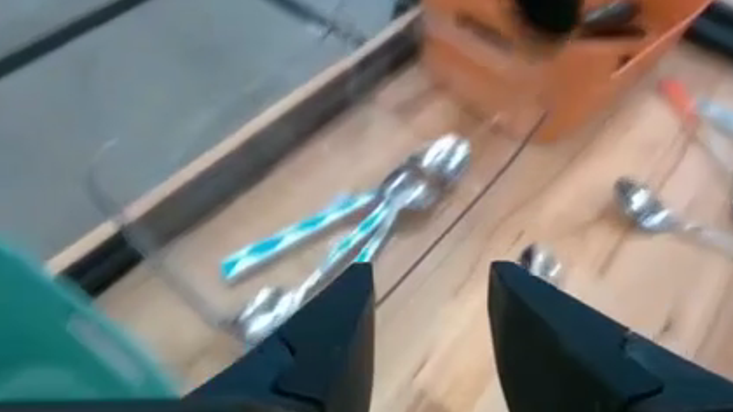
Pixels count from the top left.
proximity winner the surface at column 344, row 351 vs the surface at column 360, row 81: The surface at column 344, row 351
sensor-to-surface at column 154, row 311 distance: 36.7 cm
d(the surface at column 590, row 346, the surface at column 267, row 255): 32.5 cm
viewer distance to the surface at column 590, row 346: 7.1 cm
depth of the surface at column 622, row 48: 55.0 cm
